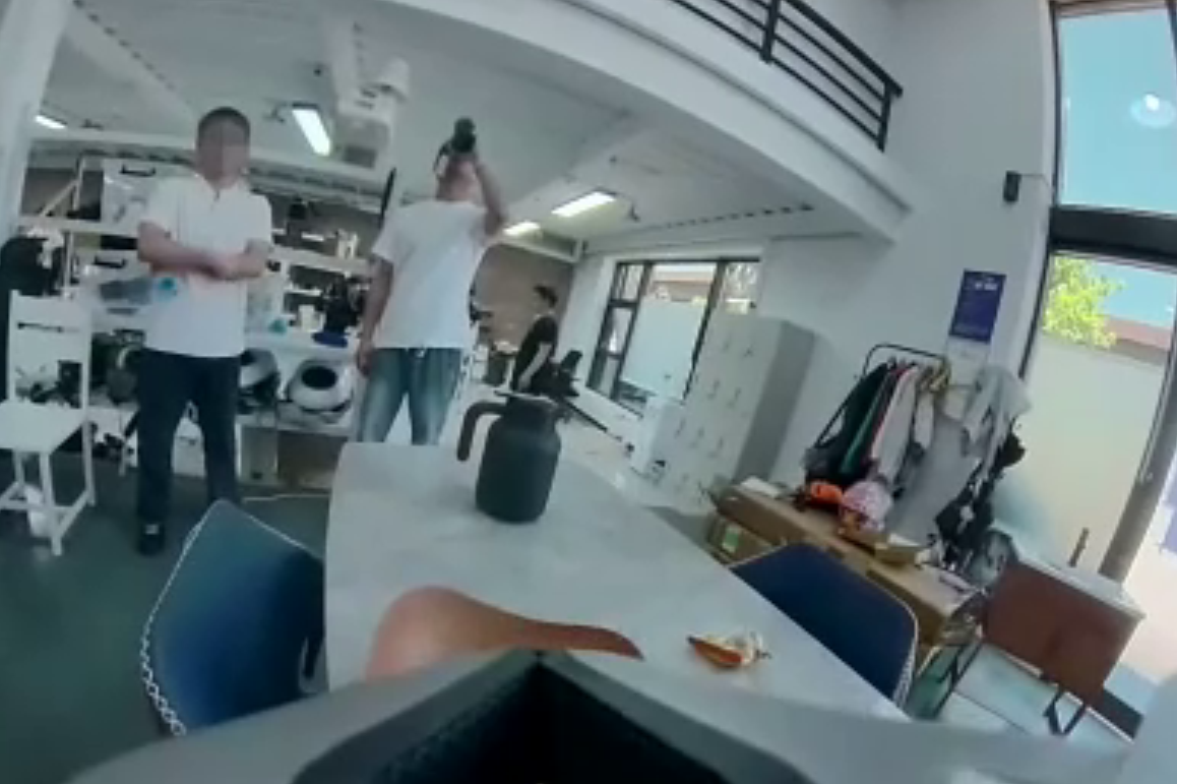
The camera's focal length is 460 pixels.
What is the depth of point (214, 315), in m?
1.37
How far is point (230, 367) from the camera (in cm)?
148.3
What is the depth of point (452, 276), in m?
1.72
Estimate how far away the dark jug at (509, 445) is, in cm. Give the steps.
Physical size: about 21.0 cm
Endpoints: (495, 515), (519, 396)
Size in the image = sqrt((519 - 495)^2 + (515 - 396)^2) = 121 px
Distance = focal length * physical size / size in the image = 460 * 21.0 / 121 = 79.8 cm
